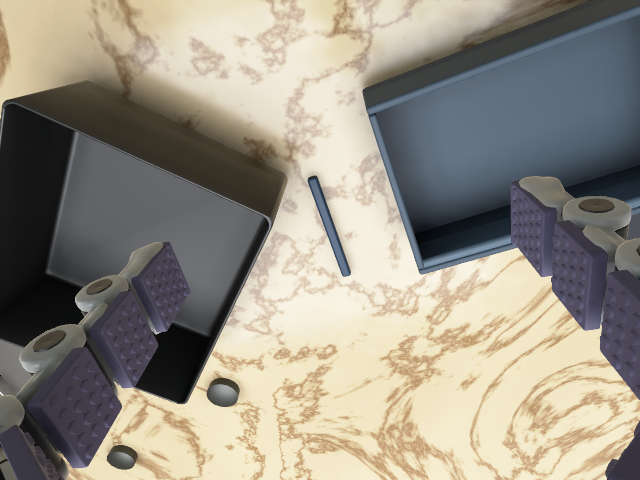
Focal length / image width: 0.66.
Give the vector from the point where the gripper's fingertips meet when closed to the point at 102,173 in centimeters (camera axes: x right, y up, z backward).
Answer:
(-30.0, 9.0, -42.8)

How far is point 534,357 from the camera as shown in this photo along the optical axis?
0.69 metres

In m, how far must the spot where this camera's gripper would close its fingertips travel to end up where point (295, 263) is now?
0.49

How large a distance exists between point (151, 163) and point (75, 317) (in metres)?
0.33

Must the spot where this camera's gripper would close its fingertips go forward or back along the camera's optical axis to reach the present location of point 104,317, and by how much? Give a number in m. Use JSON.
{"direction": "back", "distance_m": 0.034}

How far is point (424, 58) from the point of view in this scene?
495 mm

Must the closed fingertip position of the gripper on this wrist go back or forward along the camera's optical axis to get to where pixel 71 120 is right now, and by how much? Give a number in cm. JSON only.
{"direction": "forward", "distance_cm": 27.0}

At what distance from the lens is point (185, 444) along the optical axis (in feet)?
2.76

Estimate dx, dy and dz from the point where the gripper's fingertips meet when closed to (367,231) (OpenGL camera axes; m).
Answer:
(0.061, 0.012, -0.453)

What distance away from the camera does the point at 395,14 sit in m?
0.48

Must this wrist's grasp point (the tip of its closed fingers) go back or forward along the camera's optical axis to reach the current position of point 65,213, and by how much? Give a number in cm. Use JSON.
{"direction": "forward", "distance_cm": 46.0}

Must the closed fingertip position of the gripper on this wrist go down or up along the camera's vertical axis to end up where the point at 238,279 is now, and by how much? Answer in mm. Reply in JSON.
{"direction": "down", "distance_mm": 59}

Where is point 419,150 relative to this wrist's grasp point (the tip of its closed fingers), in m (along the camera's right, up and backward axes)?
(0.114, 0.108, -0.364)

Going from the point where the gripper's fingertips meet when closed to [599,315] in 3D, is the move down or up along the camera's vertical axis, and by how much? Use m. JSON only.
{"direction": "down", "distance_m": 0.018}

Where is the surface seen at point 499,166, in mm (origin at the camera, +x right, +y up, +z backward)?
(217, 89, -517)

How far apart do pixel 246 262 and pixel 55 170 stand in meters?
0.27

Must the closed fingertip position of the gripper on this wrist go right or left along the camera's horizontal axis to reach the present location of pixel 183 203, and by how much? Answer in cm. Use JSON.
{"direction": "left", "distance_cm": 19.5}

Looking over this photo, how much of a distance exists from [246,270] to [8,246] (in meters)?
0.29

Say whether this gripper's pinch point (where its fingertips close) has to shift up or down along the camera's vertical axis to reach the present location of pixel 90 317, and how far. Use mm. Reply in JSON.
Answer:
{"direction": "down", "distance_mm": 21}

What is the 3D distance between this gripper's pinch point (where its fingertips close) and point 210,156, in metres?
0.39
